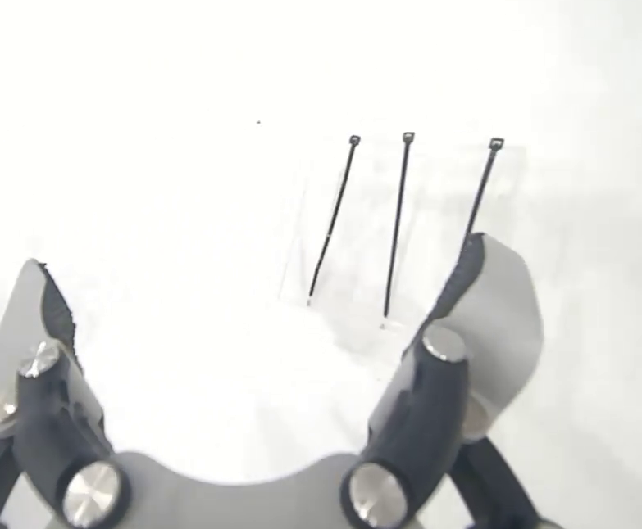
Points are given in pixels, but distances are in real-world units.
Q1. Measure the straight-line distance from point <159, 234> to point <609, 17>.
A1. 29.0 centimetres

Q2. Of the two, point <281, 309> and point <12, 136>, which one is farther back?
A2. Point <12, 136>

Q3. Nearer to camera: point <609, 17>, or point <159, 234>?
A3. Point <609, 17>

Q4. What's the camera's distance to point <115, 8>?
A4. 31.0 centimetres

